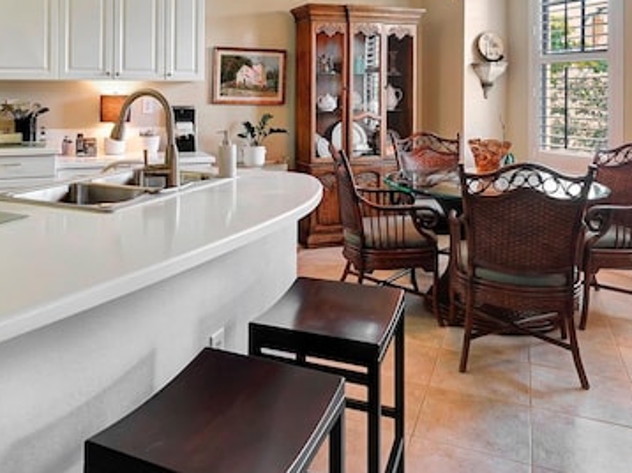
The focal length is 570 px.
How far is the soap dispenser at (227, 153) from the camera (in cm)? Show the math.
Endpoints: (227, 129), (227, 177)
Physical span ≈ 20.3 cm
Span in pixels = 177 − 129 = 48 px
Distance from the camera = focal length × physical span ÷ span in pixels = 570 × 20.3 ÷ 48 = 241.1 cm
